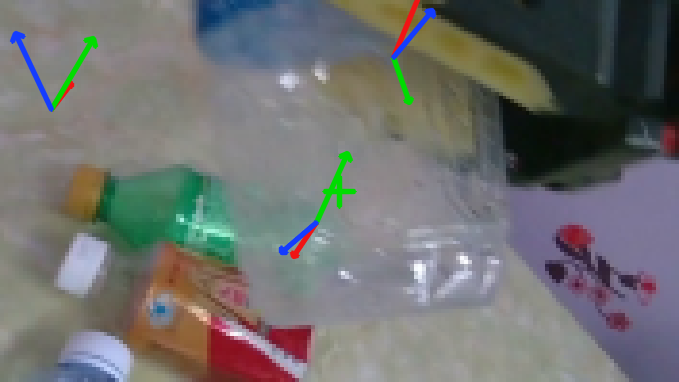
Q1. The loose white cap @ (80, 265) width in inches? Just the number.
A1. 0.8

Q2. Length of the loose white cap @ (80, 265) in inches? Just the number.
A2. 1.2

